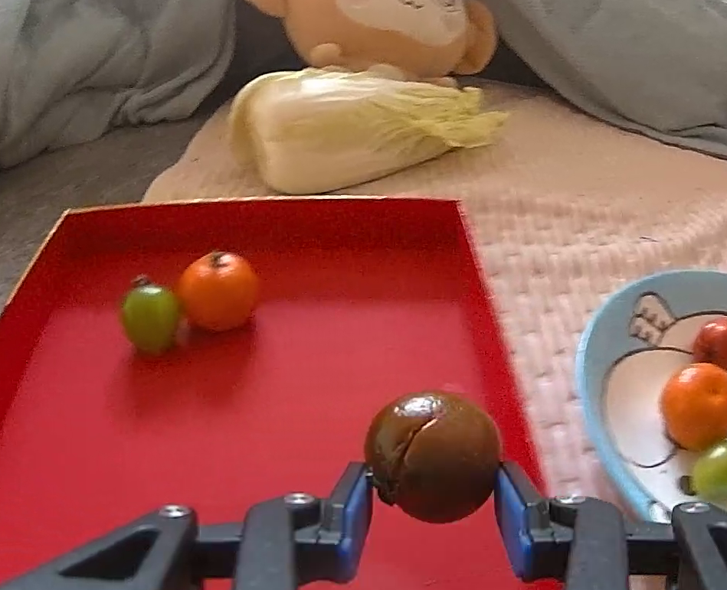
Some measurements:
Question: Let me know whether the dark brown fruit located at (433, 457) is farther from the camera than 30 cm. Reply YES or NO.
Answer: NO.

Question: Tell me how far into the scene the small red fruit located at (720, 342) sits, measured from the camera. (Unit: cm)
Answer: I'd estimate 24.3 cm.

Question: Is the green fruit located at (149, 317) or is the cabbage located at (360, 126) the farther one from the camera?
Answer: The cabbage is farther.

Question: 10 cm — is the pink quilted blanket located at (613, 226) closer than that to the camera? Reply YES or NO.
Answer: NO.

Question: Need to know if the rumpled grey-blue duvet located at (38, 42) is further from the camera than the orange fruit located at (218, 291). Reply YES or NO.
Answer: YES.

